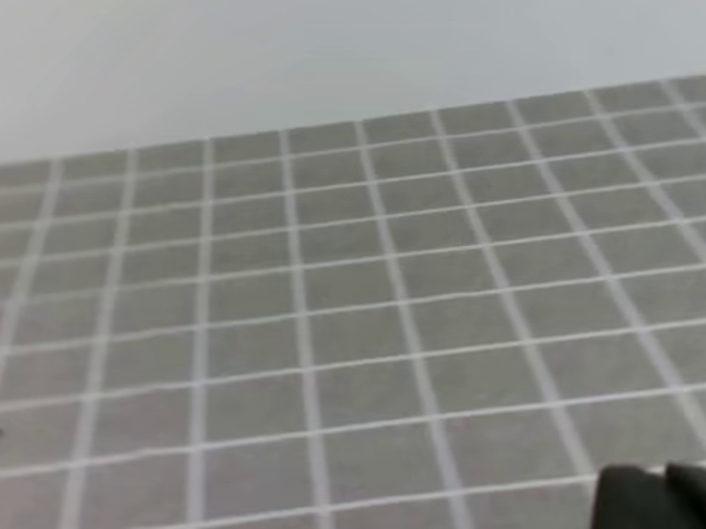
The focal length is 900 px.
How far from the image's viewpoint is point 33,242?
0.490 m

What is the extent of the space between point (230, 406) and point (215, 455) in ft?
0.090

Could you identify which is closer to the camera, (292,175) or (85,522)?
(85,522)

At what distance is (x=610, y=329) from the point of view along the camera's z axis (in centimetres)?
39.9

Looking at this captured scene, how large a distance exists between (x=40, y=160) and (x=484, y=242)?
0.944 feet

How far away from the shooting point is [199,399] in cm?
37.7

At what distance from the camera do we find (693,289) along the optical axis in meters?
0.419

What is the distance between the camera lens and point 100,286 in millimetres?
450

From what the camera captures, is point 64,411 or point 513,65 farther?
point 513,65

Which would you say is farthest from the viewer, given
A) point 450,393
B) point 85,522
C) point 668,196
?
point 668,196

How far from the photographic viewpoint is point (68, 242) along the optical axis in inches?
19.17

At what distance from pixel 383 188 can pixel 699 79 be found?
230 millimetres

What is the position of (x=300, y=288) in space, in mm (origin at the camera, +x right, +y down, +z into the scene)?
(-26, 12, 439)

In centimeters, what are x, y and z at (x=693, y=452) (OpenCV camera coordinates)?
(12.3, 6.9, 33.8)

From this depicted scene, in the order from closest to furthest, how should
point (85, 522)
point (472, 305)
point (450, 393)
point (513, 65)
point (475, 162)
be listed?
point (85, 522)
point (450, 393)
point (472, 305)
point (475, 162)
point (513, 65)

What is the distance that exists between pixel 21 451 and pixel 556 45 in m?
0.393

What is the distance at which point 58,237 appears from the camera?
492mm

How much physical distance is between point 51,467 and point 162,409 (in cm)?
5.0

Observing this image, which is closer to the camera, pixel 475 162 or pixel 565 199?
pixel 565 199

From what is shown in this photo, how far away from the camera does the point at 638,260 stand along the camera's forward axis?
17.34 inches

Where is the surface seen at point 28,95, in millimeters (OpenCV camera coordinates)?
(-195, -102, 537)

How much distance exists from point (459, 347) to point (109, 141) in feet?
0.934

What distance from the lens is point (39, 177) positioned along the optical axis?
21.58 inches
